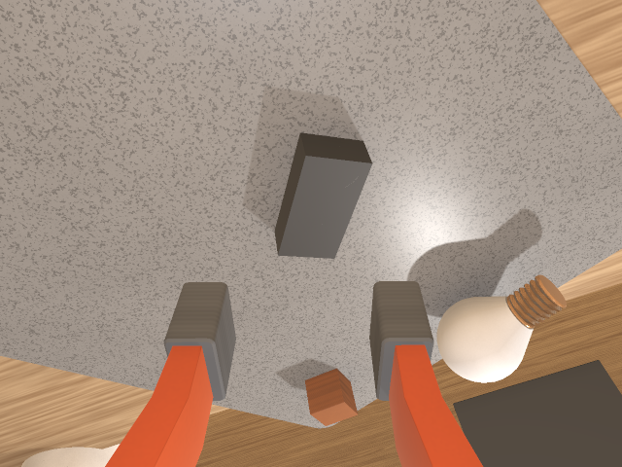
How far away from the viewer does the block near (321, 195) sit, in mm? Answer in JSON. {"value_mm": 229}
dist the bulb near (495, 330) to the block near (321, 195), in mm? Answer in JSON. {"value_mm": 157}
What's the camera depth reading for the bulb near (495, 330), in mm? Answer in JSON. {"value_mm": 303}
